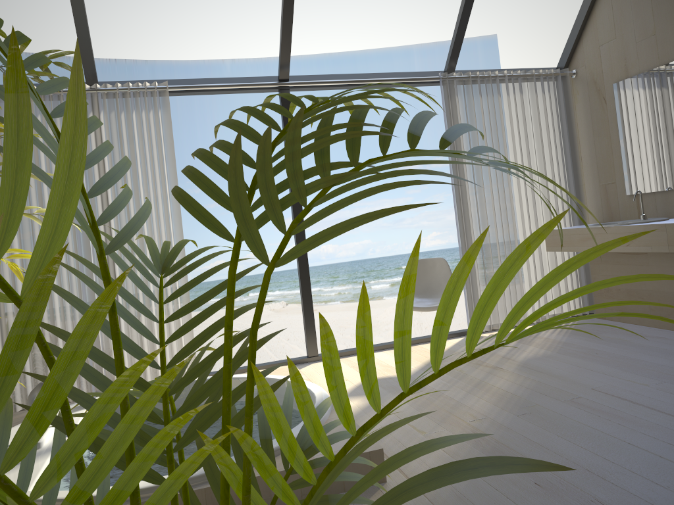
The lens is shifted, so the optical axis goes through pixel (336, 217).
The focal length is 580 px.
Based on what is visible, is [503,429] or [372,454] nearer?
[372,454]

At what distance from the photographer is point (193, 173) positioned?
711mm

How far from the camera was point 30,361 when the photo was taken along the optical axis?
3755 mm

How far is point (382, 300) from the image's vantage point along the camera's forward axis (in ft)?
48.8

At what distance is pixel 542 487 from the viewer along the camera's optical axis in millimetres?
1982

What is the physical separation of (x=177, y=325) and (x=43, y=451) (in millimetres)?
1476

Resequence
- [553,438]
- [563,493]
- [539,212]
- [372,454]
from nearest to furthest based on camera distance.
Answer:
[563,493]
[372,454]
[553,438]
[539,212]

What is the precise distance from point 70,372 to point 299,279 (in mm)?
3985

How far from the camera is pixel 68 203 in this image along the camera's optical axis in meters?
0.45

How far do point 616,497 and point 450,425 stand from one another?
89 cm

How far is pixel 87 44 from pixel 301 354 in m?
11.8

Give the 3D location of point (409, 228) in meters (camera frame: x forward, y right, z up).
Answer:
(14.92, 1.85, -0.28)

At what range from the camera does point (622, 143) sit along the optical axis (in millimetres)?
4477

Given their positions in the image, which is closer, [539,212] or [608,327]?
[608,327]

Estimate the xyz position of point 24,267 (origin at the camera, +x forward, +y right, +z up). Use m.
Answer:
(3.72, -2.00, -0.32)

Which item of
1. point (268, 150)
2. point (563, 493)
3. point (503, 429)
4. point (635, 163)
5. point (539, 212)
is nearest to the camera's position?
point (268, 150)

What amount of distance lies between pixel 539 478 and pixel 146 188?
299cm

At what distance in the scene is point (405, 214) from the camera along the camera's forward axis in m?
14.9

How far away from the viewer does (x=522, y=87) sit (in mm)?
4838

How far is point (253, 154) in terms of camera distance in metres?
14.6

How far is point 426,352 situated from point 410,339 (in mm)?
3850

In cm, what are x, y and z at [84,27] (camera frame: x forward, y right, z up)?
(372, -161, 121)

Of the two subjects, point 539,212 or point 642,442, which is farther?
point 539,212
